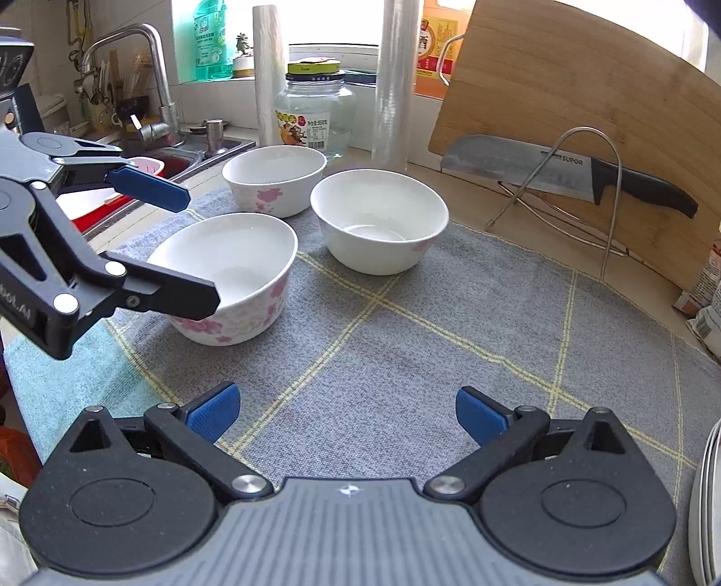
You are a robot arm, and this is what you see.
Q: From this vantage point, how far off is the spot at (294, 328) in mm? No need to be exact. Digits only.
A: 239
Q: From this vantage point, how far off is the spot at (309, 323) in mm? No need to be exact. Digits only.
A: 243
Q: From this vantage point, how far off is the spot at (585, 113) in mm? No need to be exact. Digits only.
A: 238
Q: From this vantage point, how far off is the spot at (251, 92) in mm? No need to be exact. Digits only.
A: 532
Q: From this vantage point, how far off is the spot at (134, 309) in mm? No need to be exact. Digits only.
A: 103
